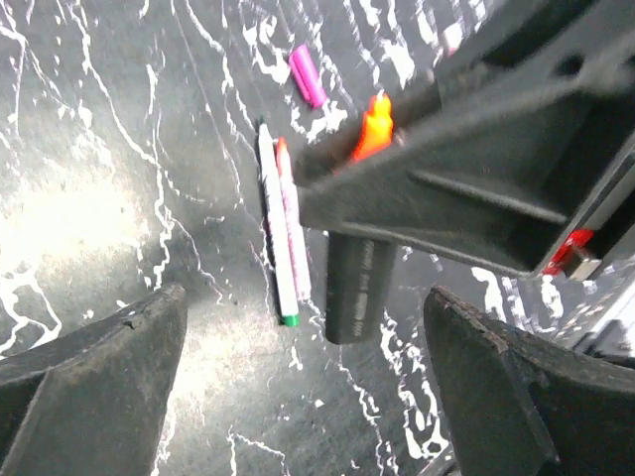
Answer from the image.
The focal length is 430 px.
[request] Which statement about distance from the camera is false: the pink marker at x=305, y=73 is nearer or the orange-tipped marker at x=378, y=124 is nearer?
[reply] the pink marker is nearer
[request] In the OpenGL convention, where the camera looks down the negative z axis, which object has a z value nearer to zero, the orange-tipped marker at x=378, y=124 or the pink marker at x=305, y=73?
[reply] the orange-tipped marker
